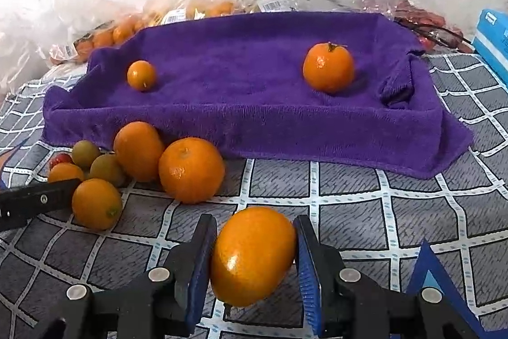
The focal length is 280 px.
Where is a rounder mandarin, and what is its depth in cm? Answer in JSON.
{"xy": [328, 67], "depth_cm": 20.3}
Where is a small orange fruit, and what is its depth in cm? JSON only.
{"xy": [141, 74], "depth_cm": 26.0}
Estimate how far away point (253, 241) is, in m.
0.10
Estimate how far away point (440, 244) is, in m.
0.12
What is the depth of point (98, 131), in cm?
20.7
